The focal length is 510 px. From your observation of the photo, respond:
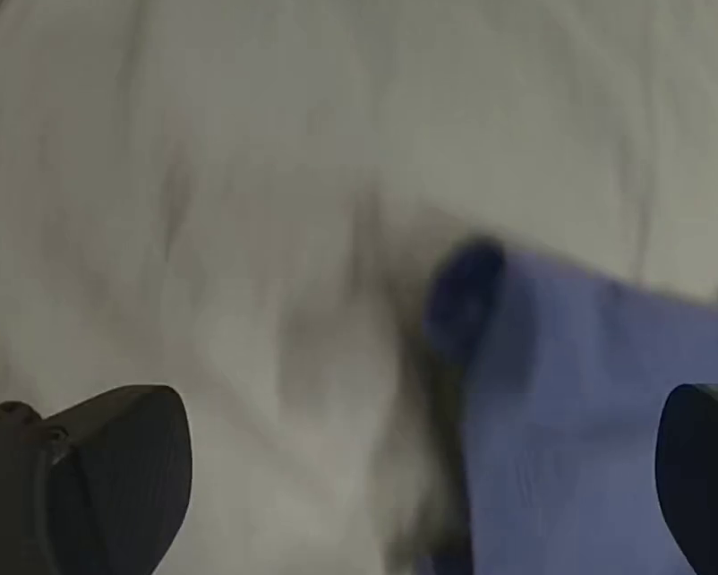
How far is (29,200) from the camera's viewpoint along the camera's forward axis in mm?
136

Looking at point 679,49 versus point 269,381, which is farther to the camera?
point 679,49

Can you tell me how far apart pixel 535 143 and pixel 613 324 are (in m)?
0.071

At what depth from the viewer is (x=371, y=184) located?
0.519ft

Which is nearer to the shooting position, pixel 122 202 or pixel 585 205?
pixel 122 202

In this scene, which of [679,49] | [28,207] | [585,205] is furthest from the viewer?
[679,49]

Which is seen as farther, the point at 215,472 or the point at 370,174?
the point at 370,174

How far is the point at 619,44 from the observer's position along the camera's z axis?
0.633ft

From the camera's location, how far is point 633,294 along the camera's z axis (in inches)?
6.41

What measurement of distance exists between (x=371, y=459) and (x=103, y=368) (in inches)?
3.11

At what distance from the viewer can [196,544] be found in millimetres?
131

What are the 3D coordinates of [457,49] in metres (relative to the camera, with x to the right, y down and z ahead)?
(0.036, -0.089, 0.174)

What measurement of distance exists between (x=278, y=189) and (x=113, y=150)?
0.054 metres

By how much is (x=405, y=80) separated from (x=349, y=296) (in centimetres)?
7.8

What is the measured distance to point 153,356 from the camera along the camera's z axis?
0.452 ft

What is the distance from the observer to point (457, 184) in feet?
0.539

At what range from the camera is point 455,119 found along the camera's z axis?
16.8 centimetres

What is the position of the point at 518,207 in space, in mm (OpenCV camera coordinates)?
(55, -26, 167)

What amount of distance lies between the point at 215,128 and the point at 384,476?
0.116 metres

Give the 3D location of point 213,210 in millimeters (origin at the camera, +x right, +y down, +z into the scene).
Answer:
(-43, -22, 147)

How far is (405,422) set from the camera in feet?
0.487

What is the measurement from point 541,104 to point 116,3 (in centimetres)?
16.5

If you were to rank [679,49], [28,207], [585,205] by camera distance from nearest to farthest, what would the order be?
[28,207]
[585,205]
[679,49]
